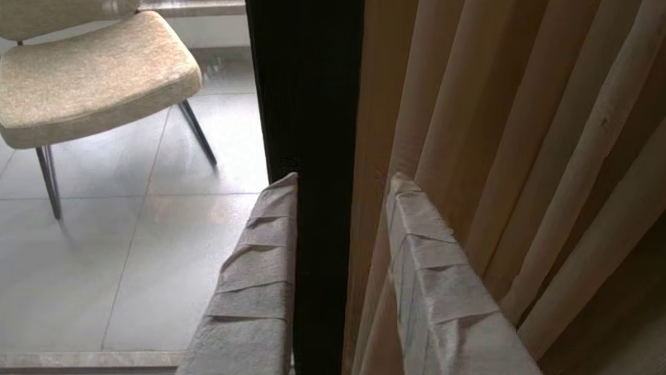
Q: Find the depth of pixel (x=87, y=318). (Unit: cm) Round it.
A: Approx. 129 cm
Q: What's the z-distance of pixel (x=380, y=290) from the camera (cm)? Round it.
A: Approx. 55 cm
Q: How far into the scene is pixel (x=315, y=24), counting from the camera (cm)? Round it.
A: Approx. 46 cm
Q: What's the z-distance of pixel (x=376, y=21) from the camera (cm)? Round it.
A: Approx. 43 cm
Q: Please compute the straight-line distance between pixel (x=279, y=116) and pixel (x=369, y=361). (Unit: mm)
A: Approx. 323 mm
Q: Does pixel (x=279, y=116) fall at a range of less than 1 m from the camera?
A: Yes
